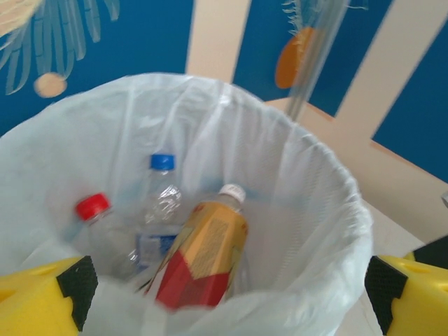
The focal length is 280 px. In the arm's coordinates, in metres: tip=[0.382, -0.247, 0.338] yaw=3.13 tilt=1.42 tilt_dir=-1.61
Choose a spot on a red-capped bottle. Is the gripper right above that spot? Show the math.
Red-capped bottle: pixel (94, 210)
Going straight down, the gripper lands at: (209, 324)
Gap right in the image ≈ -0.109 m
Gap up in the image ≈ 0.143 m
Image right, in the arm's axes = (cos(yaw), sin(yaw)) = (cos(3.13), sin(3.13)) = (-1.000, 0.012)
Image up, in the arm's axes = (-sin(yaw), cos(yaw)) = (-0.012, -1.000)
Move = gap right * image right + gap up * image up = -0.109 * (-1.000, 0.012) + 0.143 * (-0.012, -1.000) = (0.107, -0.144) m
Target = tip + move = (0.382, -0.247) + (0.107, -0.144) = (0.489, -0.391) m
Distance to move = sqrt(0.107^2 + (-0.144)^2) = 0.179 m
Lined up (within 0.02 m)? 0.179 >= 0.02, so no
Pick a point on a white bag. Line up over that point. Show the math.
White bag: pixel (294, 175)
Going straight down, the gripper lands at: (209, 324)
Gap right in the image ≈ 0.086 m
Gap up in the image ≈ 0.173 m
Image right, in the arm's axes = (cos(yaw), sin(yaw)) = (cos(3.13), sin(3.13)) = (-1.000, 0.012)
Image up, in the arm's axes = (-sin(yaw), cos(yaw)) = (-0.012, -1.000)
Move = gap right * image right + gap up * image up = 0.086 * (-1.000, 0.012) + 0.173 * (-0.012, -1.000) = (-0.088, -0.172) m
Target = tip + move = (0.382, -0.247) + (-0.088, -0.172) = (0.294, -0.419) m
Distance to move = sqrt((-0.088)^2 + (-0.172)^2) = 0.193 m
Lined up already (within 0.02 m)? 0.193 >= 0.02, so no
